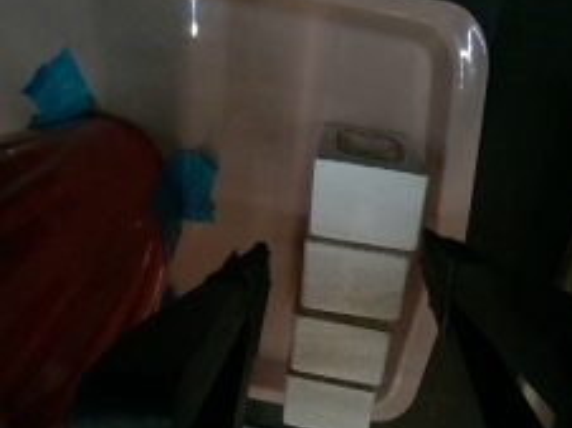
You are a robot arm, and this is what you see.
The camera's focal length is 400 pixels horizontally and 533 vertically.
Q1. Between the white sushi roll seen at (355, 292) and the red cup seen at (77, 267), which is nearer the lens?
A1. the red cup

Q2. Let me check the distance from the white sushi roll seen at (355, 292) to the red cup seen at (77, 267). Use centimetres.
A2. 8.7 centimetres

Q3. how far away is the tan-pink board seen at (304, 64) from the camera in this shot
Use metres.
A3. 0.153 metres

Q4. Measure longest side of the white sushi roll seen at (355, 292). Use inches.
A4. 1.4 inches

